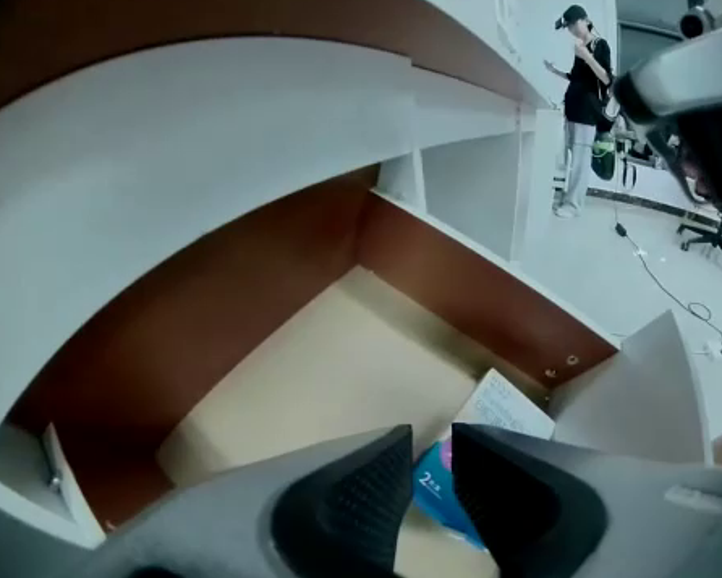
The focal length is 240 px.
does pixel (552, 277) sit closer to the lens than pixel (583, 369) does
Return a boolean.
False
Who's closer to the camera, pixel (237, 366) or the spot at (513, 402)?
The spot at (513, 402)
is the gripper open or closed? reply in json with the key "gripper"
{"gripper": "open"}
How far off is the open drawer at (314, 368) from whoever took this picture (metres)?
About 0.219 meters
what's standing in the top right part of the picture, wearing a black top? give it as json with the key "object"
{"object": "person"}
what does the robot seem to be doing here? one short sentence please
it seems to be picking up or putting down a small box in an open drawer.
